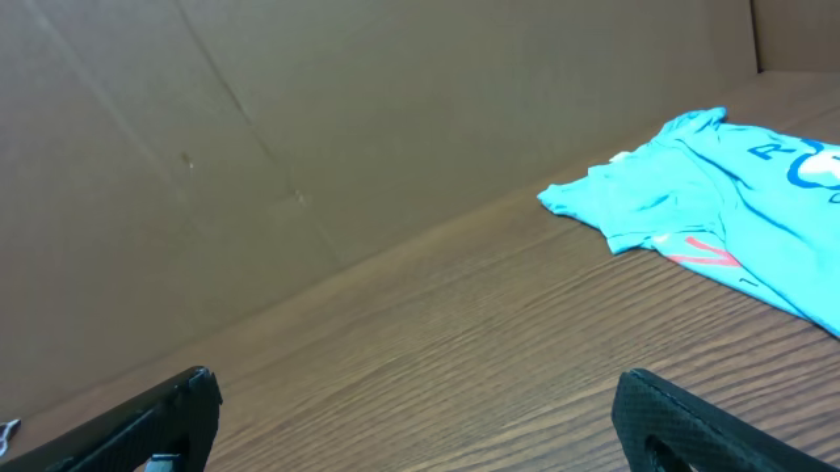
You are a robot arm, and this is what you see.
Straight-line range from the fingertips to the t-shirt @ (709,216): 396 millimeters.
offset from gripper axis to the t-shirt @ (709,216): Right 264 millimeters, down 74 millimeters.
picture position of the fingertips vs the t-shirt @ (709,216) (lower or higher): Lower.
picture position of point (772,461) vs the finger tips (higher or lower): Lower.
